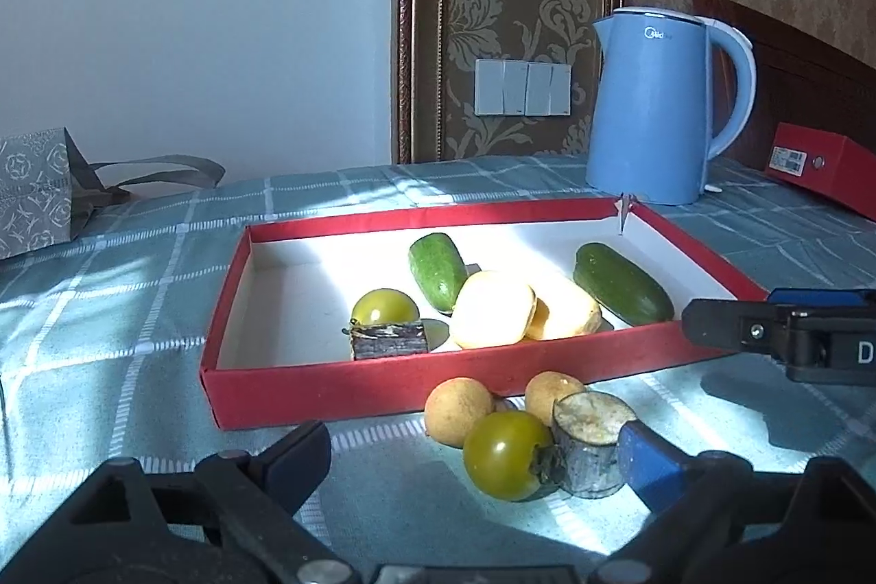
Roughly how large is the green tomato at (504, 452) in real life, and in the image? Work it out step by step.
Real span ≈ 3.3 cm
Opposite edges: (493, 497), (516, 410)
Span in the image = √((516 - 493)² + (497 - 410)²) = 90 px
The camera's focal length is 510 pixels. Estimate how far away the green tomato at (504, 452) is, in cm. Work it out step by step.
Depth = focal length · real span / span in the image = 510 · 3.3 / 90 = 18.7 cm
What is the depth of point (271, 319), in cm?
29.3
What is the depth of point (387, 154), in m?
0.738
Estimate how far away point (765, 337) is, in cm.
15.7
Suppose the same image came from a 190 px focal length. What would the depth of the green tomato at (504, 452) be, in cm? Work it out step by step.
Depth = focal length · real span / span in the image = 190 · 3.3 / 90 = 7.0 cm
